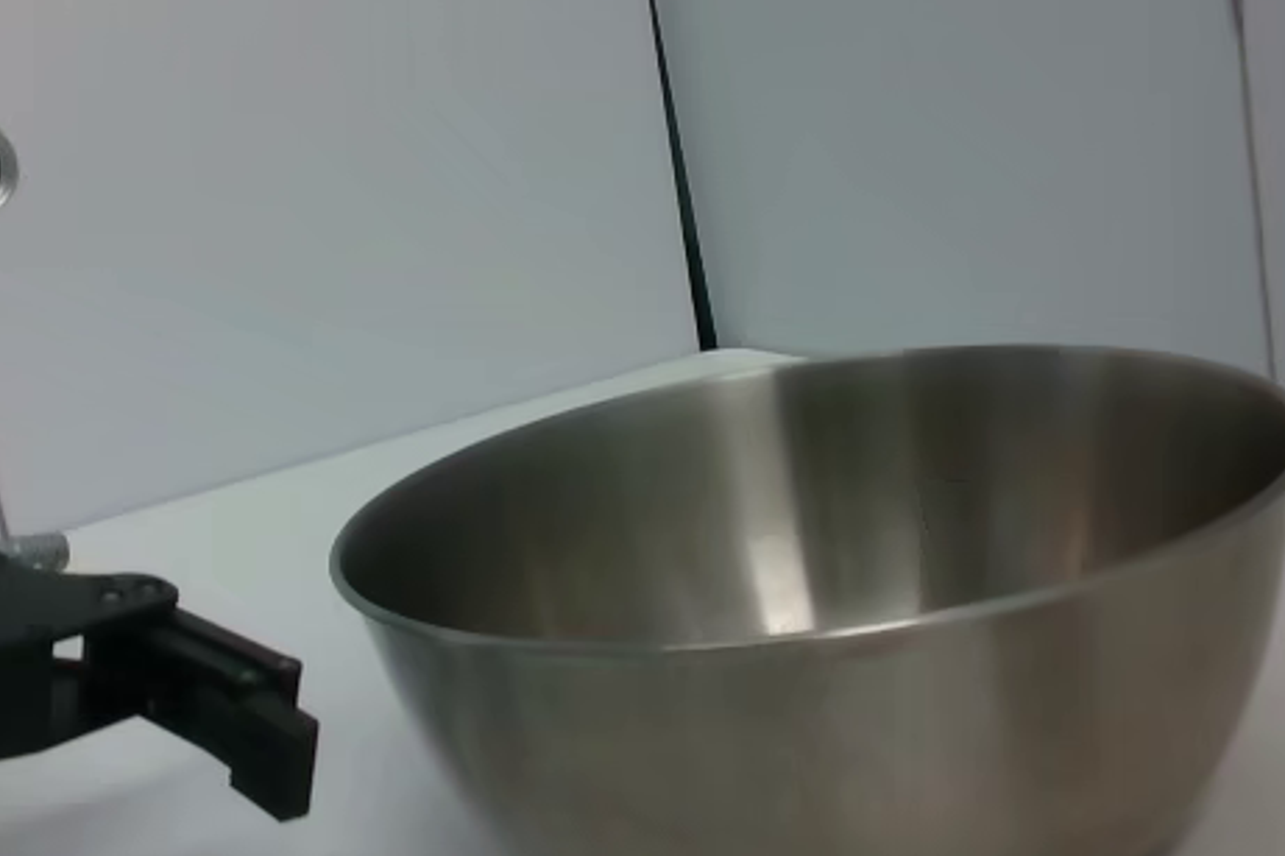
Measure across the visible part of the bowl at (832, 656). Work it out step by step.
Actual span: about 17.6 cm
Edge pixels: (395, 682), (1268, 628)
Span in pixels = sqrt((1268 - 395)^2 + (682 - 628)^2) = 875 px
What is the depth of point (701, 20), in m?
0.923
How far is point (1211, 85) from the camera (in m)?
0.643
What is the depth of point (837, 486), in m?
0.462
